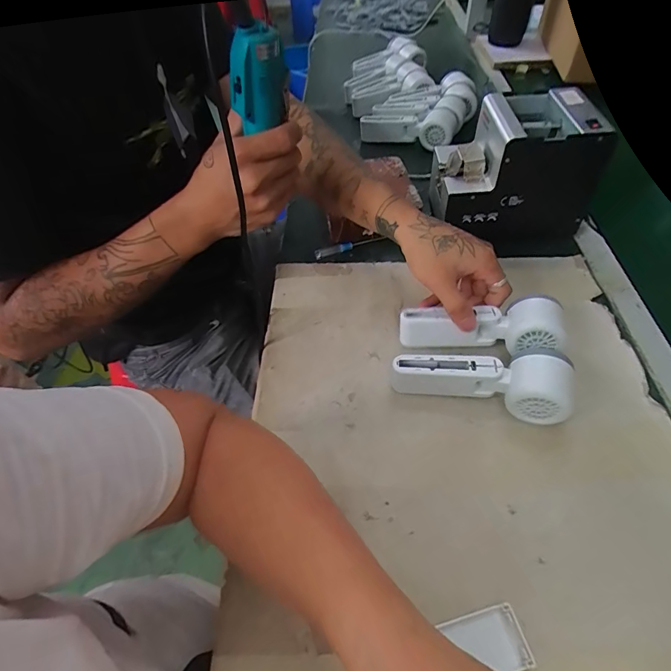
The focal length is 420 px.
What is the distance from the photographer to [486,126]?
527mm

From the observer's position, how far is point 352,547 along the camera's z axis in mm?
221

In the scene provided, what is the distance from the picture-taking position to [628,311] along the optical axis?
0.483 metres

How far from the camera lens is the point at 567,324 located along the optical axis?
45.9 centimetres

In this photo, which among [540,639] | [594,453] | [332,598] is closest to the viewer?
[332,598]

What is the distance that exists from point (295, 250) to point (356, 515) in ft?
1.283

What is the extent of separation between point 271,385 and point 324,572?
0.826 feet

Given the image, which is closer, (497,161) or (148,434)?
(148,434)

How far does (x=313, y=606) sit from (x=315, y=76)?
3.428 ft

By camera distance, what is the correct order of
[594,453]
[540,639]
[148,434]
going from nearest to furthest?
[148,434] < [540,639] < [594,453]

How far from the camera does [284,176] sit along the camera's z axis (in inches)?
15.09

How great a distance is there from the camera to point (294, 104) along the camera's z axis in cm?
49.4

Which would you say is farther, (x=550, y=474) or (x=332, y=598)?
(x=550, y=474)

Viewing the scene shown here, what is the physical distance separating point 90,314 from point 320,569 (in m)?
0.364

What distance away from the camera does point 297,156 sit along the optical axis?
37.4cm

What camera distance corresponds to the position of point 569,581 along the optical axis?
1.055ft

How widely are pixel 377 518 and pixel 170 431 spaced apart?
0.649ft

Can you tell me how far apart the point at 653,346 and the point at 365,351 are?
1.016ft

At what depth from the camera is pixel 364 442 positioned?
399 millimetres

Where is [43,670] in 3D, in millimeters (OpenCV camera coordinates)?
(-116, 133, 166)

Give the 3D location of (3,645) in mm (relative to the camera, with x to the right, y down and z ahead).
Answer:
(-123, 115, 155)

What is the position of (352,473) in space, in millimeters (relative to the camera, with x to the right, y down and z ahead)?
(16, 125, 379)
